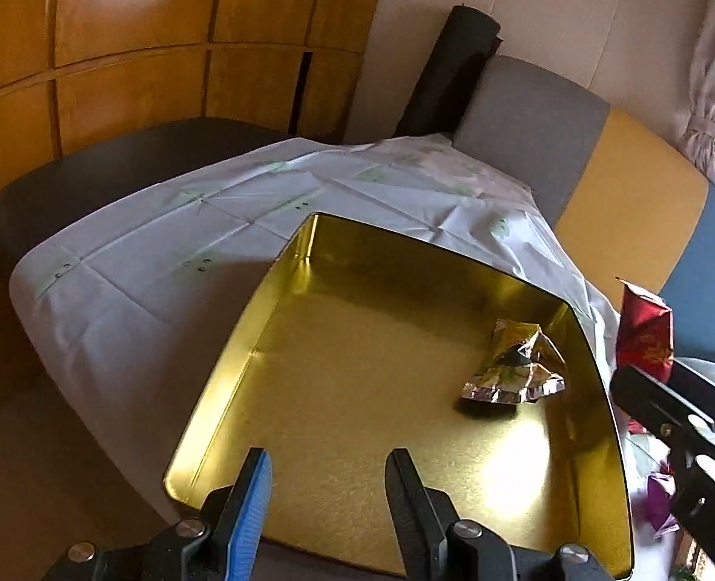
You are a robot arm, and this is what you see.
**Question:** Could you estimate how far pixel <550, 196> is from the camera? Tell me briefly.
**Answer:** I'd estimate 93.2cm.

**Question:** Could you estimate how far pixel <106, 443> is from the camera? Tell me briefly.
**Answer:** I'd estimate 19.2cm.

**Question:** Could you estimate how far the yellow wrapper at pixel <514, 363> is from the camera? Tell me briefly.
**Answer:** I'd estimate 26.2cm.

